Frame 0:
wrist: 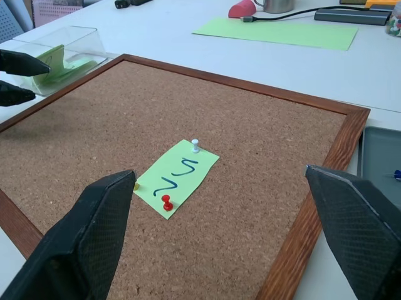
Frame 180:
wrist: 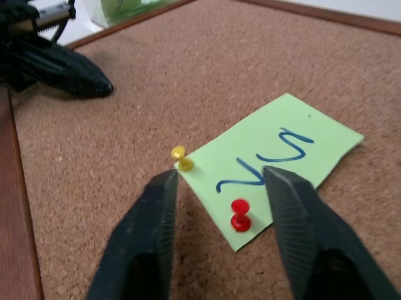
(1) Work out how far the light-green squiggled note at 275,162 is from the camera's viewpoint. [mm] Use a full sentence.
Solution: From the viewpoint of this photo, the light-green squiggled note at 275,162 is 115mm away.
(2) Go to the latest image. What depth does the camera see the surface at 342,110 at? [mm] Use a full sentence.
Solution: From where the picture was taken, the surface at 342,110 is about 132mm away.
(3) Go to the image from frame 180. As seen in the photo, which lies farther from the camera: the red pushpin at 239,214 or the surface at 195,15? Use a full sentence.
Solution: Of the red pushpin at 239,214 and the surface at 195,15, the one with the larger depth is the surface at 195,15.
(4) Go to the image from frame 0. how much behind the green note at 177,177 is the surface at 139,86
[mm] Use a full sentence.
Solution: The difference in camera distance, the surface at 139,86 minus the green note at 177,177, is 130mm.
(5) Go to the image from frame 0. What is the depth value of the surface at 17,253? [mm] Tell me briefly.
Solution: The camera is separated from the surface at 17,253 by 194mm.
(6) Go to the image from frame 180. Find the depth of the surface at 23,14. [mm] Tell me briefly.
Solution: The camera is separated from the surface at 23,14 by 174mm.
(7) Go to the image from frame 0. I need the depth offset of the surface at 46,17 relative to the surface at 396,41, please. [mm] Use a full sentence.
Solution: Measured from the camera, the surface at 46,17 sits behind the surface at 396,41 by 721mm.
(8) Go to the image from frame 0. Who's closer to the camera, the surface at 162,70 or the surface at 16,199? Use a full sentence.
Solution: Looking at the surface at 162,70 and the surface at 16,199, what sits nearer the lens is the surface at 16,199.
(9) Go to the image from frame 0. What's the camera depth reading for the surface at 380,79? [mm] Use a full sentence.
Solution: The range from the camera to the surface at 380,79 is 317mm.
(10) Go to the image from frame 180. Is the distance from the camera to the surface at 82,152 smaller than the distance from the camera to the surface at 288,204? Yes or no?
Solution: No.
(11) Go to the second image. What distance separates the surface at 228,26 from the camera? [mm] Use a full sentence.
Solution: Seen from the camera, the surface at 228,26 lies at a depth of 236mm.
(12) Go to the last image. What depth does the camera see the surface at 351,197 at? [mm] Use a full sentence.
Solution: Looking through the camera, the surface at 351,197 is about 98mm away.
